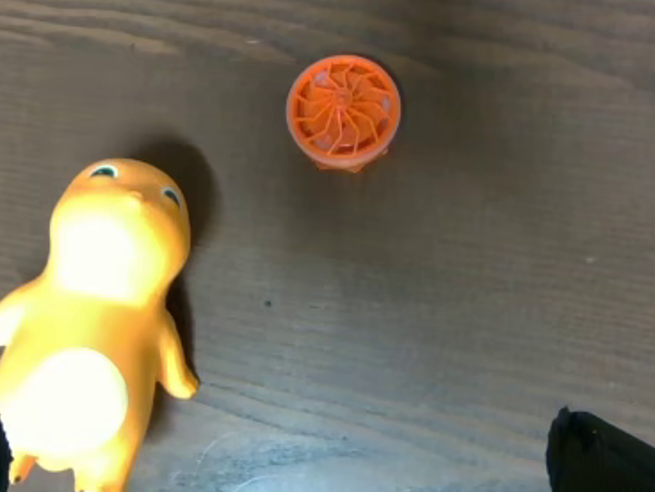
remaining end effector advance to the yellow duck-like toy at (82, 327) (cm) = 11.9
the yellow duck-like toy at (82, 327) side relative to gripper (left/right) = left
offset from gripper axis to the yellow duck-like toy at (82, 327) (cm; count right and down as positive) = -7.4, 5.9
